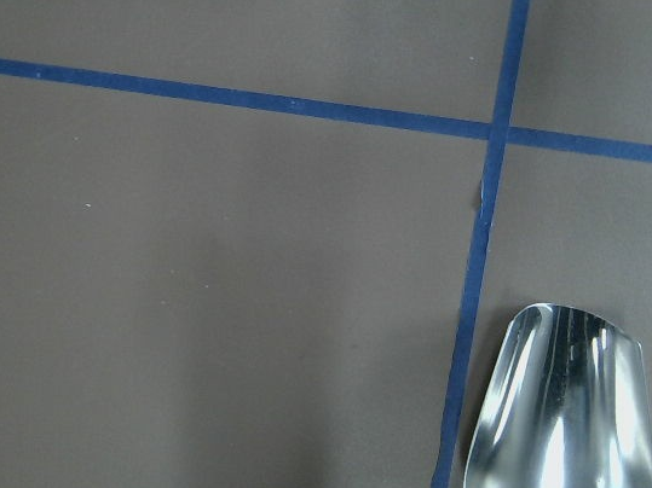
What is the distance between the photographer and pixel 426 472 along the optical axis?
0.330m

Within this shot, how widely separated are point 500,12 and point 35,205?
1.001ft

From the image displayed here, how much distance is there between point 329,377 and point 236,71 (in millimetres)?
193

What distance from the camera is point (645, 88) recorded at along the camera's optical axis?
0.323 meters

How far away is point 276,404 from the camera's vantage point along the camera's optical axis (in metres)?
0.336

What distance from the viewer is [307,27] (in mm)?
336

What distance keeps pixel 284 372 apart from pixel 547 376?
0.148m

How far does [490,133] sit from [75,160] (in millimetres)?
253

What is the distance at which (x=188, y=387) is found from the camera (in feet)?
1.115

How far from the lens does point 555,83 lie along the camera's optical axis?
326mm

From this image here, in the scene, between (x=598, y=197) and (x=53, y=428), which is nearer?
(x=598, y=197)

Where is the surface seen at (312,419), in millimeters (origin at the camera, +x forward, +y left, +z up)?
(335, 8, -106)

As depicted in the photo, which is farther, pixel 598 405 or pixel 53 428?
pixel 53 428

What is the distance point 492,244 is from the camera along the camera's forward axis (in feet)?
1.075

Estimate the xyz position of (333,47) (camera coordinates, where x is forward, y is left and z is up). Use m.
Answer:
(0.335, -0.004, 0.117)

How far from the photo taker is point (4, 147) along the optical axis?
34.9 centimetres

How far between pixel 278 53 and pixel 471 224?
6.03 inches

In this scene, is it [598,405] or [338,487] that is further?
[338,487]

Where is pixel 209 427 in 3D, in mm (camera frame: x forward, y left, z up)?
(339, 71, -112)

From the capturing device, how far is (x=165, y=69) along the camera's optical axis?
0.342 meters

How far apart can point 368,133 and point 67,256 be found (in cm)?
20.2
